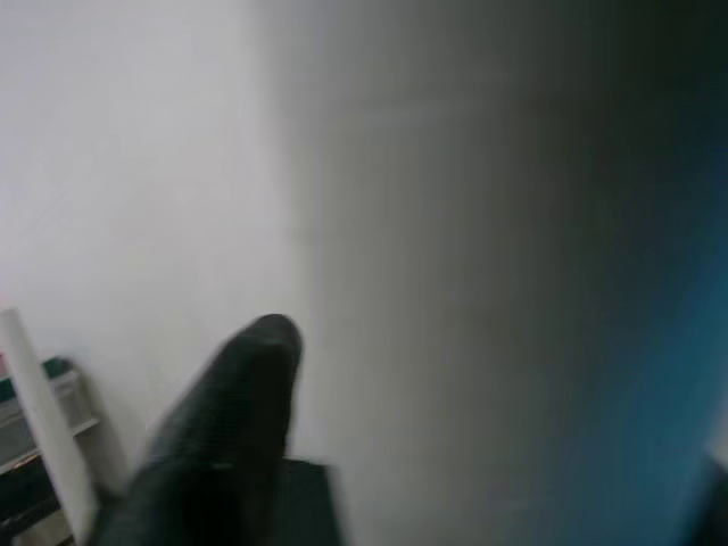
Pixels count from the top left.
Guess how far pixel (221, 369) is from the lens. (Unit: cm) Just the number. -> 7.5
Tell me the distance from the viewpoint to pixel (288, 415). (Unit: cm) Just the number. -> 7.8
how far pixel (288, 415) from pixel (221, 369)
(Unit: cm) Just the number. -> 1.4
